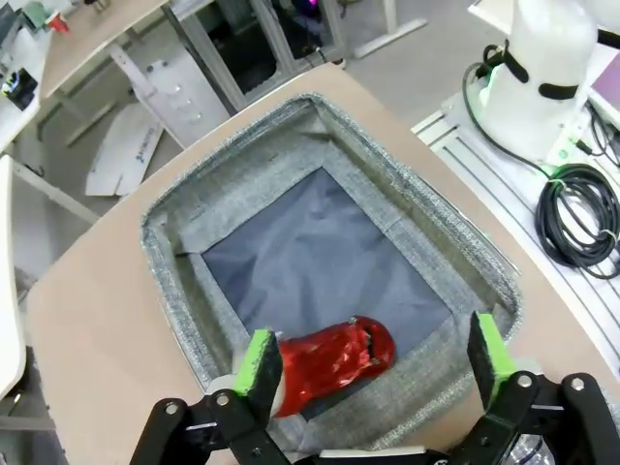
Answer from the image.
[request] Taking 20 cm as the threshold, is the red can at x=329, y=363 beyond it from the camera? Return a boolean.
[reply] true
[request] Guess how far point x=52, y=43 is from the lens. I need it in cm. Roughly is fine.
[reply] 104 cm
[request] What distance separates point x=572, y=106 from the red can at x=329, y=363? I need it in cm. Roughly is fine.
[reply] 43 cm
